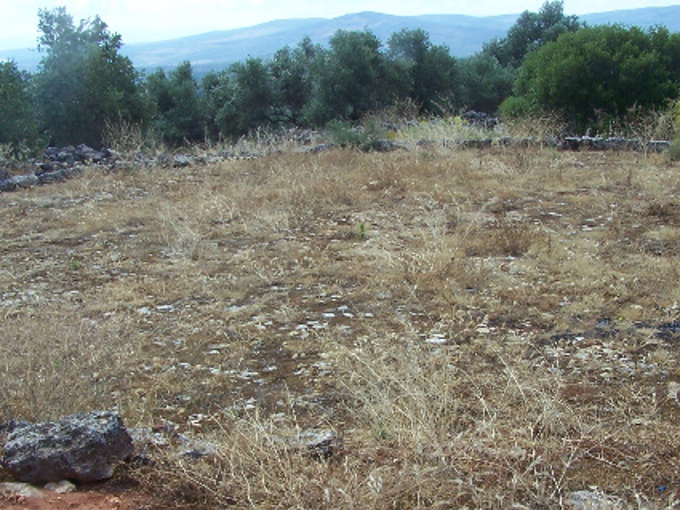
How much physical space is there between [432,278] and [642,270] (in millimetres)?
1639

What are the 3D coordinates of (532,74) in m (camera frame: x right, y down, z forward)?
(4.35, -4.07, 18.75)

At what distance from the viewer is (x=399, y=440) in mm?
3581

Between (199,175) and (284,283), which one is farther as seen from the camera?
(199,175)

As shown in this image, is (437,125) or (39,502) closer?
(39,502)

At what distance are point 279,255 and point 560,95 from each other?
433 inches

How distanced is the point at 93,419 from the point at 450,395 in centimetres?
168

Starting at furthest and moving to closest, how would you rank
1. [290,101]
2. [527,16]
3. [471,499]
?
[527,16] > [290,101] > [471,499]

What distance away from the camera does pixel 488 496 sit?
10.1 feet

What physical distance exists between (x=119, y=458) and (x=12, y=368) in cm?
108

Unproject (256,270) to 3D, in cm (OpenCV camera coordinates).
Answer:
(-70, 14, 697)

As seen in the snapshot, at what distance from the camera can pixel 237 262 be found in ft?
23.9

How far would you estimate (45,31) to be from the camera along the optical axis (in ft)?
63.4

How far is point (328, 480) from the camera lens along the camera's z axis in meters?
3.29

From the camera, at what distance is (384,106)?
21.3 metres

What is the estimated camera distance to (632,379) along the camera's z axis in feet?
14.4

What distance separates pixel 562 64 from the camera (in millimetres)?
16423

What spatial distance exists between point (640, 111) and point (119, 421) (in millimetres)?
14385

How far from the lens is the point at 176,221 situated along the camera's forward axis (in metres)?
8.67

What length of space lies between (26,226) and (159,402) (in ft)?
17.9

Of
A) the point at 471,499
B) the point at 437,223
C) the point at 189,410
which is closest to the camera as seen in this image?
the point at 471,499

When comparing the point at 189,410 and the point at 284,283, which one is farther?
the point at 284,283

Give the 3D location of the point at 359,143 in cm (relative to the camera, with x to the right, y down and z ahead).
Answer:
(31, -175, 1311)
